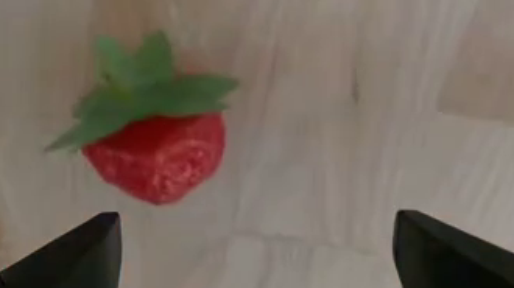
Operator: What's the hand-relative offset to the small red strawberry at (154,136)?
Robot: left by 22 millimeters, up by 17 millimeters and forward by 14 millimeters
